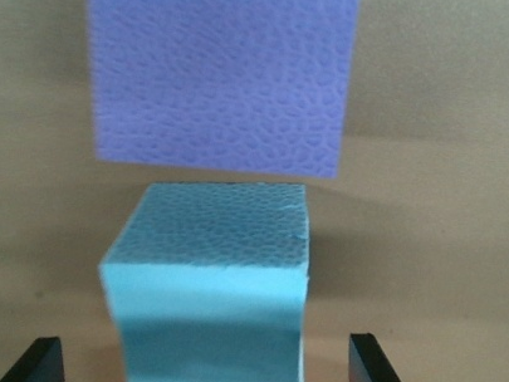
(1) How far must the end effector move forward until its tips are level with the purple block @ (224, 4)? Answer in a sentence.
Solution: Ignoring sideways offset, the purple block @ (224, 4) is ahead of the fingertips along the approach axis by 1.6 centimetres.
(2) how far is the purple block @ (224, 4) off the gripper centerline, left or right? Answer in a sentence.
Solution: The side offset from the fingertips to the purple block @ (224, 4) works out to 0.6 centimetres right.
(3) Can you tell me the distance from the gripper's fingers to the blue block @ (204, 272)? Answer in a sentence.
Solution: The gap between the jaw tips and the blue block @ (204, 272) is about 3.7 centimetres.
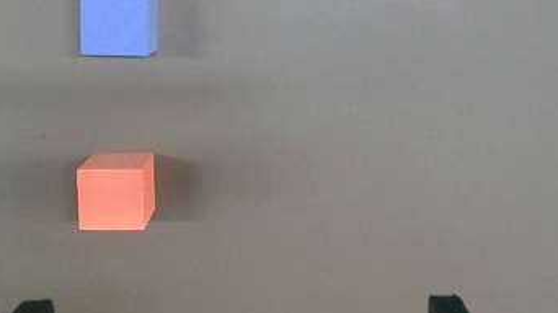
(4) How far must the end effector move forward until its tips are level with the blue block? Answer in a sentence.
Solution: Ignoring sideways offset, the blue block is ahead of the fingertips along the approach axis by 42.2 centimetres.
(5) how far is the blue block off the gripper centerline, left or right? Answer in a sentence.
Solution: The side offset from the fingertips to the blue block works out to 13.5 centimetres left.
